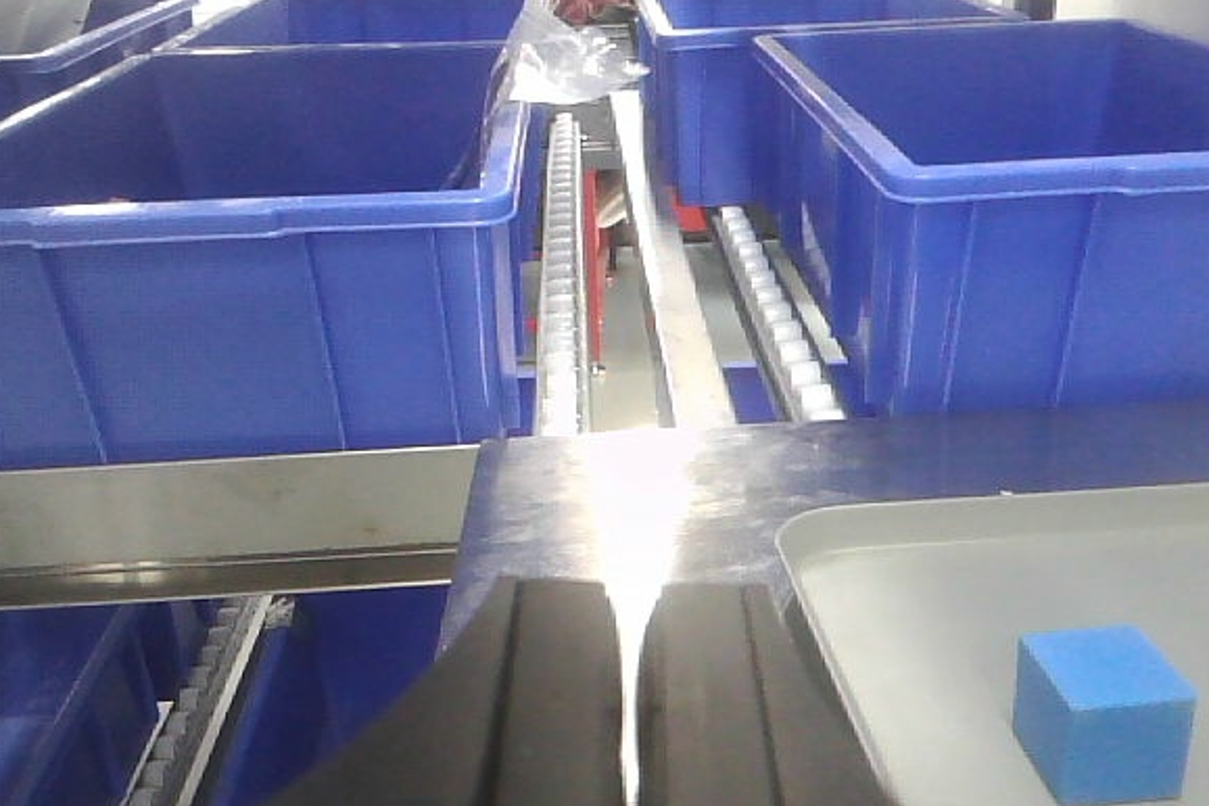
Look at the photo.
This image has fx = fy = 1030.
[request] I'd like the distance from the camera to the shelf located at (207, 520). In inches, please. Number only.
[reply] 24.4
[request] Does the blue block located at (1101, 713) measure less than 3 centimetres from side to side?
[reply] No.
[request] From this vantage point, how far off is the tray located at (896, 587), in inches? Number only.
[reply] 16.2
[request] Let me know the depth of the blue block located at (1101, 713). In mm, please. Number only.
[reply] 260
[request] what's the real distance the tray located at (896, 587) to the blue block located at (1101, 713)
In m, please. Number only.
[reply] 0.151
